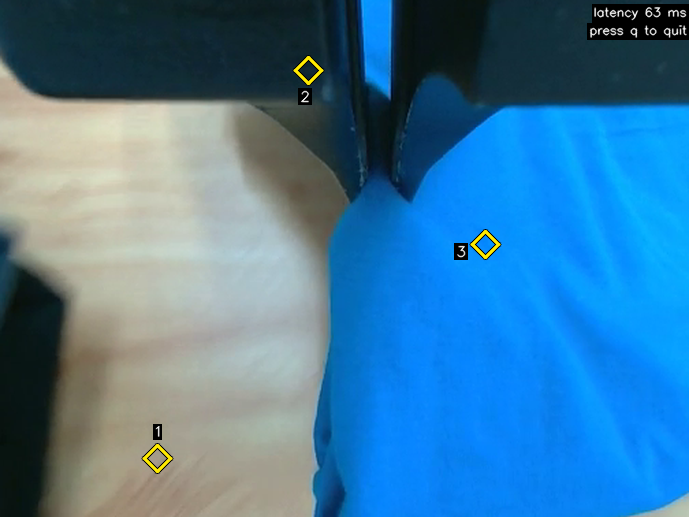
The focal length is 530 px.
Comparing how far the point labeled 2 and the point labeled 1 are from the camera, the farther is the point labeled 1.
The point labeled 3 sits 0.188 m from the camera.
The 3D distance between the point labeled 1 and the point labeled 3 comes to 0.139 m.
